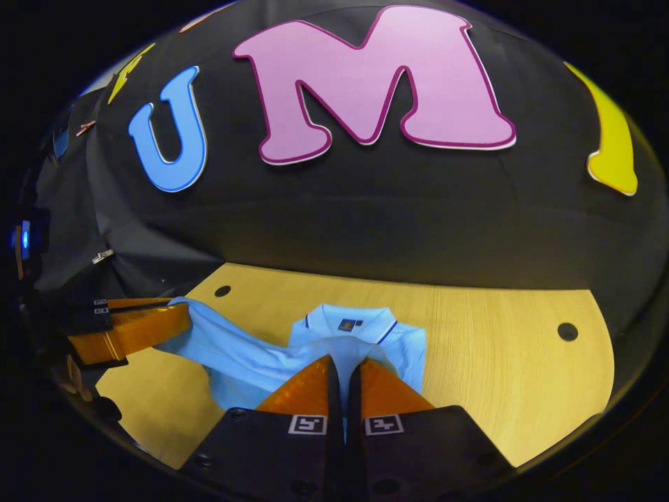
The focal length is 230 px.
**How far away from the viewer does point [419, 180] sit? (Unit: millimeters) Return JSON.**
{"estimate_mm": 270}

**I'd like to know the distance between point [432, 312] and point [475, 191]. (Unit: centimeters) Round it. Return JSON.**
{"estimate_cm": 25}

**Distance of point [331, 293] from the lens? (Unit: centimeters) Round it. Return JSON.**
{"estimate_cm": 48}

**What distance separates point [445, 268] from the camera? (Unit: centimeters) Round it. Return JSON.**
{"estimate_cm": 38}

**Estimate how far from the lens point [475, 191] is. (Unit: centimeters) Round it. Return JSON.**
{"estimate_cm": 25}

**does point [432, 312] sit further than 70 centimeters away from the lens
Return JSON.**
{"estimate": false}

